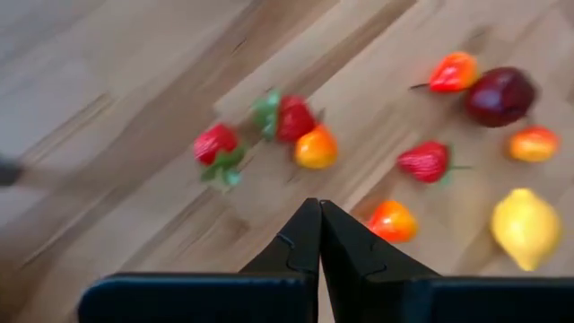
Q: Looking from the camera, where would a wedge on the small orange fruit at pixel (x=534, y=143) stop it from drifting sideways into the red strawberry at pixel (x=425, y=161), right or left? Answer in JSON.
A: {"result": "left"}
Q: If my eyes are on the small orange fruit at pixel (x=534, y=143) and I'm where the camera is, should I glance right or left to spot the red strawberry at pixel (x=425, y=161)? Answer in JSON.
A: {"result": "left"}
